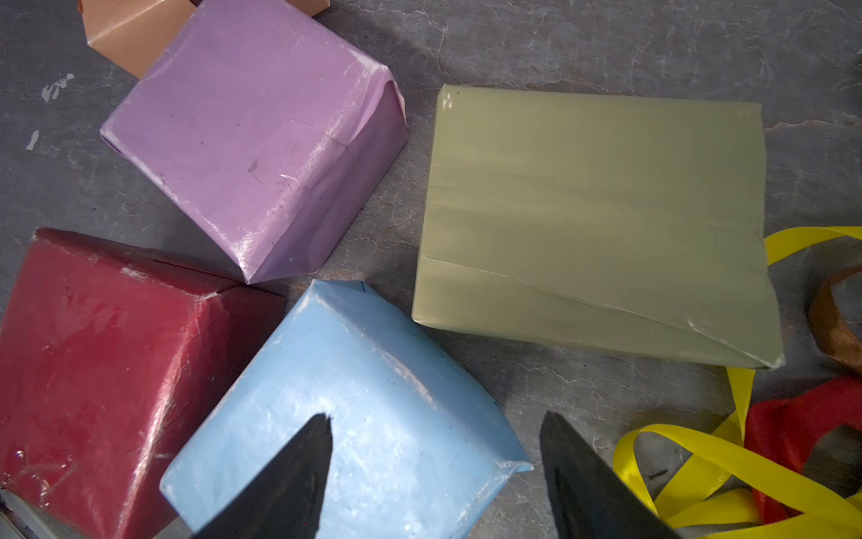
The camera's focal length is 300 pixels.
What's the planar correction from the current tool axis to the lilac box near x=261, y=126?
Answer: To line the gripper up with the lilac box near x=261, y=126 in its own frame, it should move 3.9 inches left and 3.0 inches up.
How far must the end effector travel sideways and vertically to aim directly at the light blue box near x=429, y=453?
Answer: 0.1 inches left and 1.9 inches down in the gripper's frame.
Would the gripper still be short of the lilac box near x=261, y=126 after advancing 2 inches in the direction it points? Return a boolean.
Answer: true
